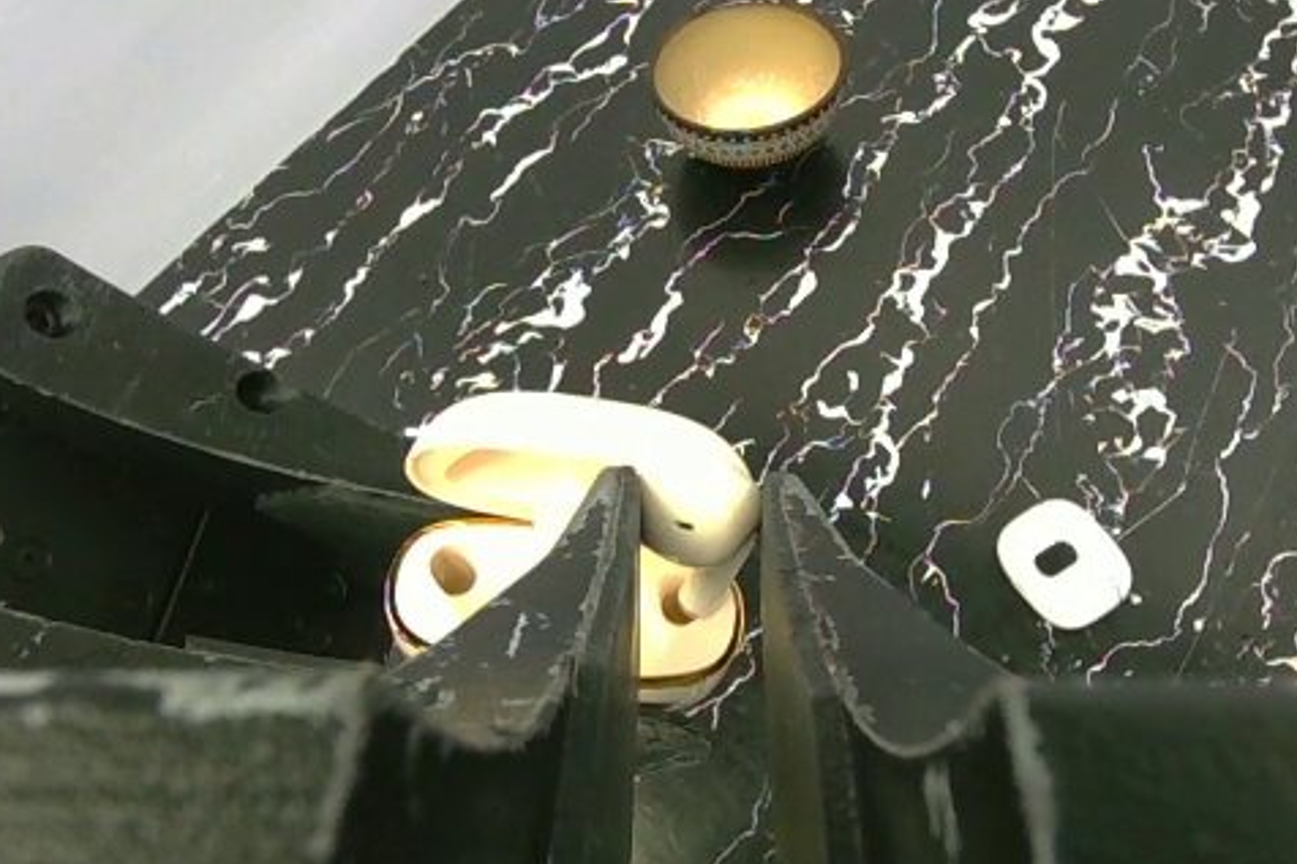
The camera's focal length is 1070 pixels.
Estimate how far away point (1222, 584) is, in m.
0.460
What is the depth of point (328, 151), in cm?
68.0
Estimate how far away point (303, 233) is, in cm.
64.3
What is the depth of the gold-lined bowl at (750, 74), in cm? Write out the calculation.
Physical span ≈ 10.5 cm
Edge pixels: (655, 84), (843, 84)
Span in pixels = 843 - 655 = 188 px
Depth = focal length * physical span / span in pixels = 1070 * 10.5 / 188 = 59.8 cm
